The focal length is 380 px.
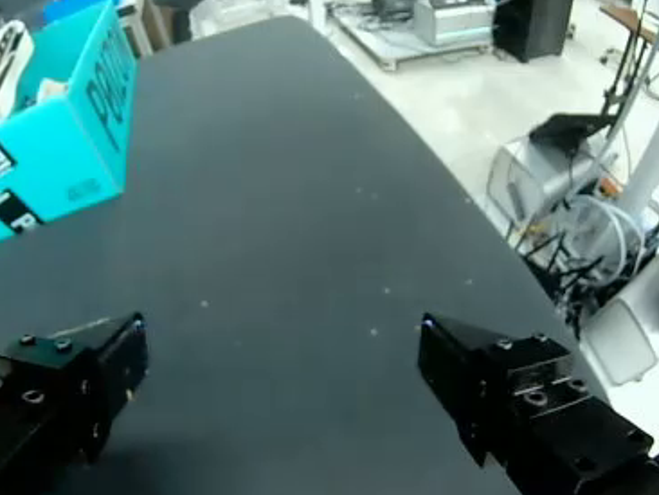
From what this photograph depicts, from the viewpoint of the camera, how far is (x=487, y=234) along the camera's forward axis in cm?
36.0

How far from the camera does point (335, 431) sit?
10.62 inches

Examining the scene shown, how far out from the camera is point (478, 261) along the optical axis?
34.4cm

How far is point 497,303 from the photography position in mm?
319

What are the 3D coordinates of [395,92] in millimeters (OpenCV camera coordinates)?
(333, -733, 1715)

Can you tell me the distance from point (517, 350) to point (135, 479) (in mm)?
306

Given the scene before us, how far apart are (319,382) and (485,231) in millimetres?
214

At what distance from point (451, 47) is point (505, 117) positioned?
54.7 centimetres

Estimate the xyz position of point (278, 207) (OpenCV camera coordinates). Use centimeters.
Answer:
(-5.4, -4.1, 39.7)

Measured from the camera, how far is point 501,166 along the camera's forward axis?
1058 millimetres

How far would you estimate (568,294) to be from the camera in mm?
952

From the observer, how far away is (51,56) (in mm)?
524

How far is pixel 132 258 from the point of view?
1.209 ft

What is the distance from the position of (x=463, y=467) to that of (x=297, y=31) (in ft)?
2.371

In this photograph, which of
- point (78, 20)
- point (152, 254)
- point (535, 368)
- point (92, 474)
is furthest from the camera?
point (78, 20)

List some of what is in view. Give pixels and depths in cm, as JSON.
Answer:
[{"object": "shoebox", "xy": [38, 152], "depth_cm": 32.3}]

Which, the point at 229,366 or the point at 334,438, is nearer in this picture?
the point at 334,438

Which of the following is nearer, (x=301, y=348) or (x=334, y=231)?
(x=301, y=348)
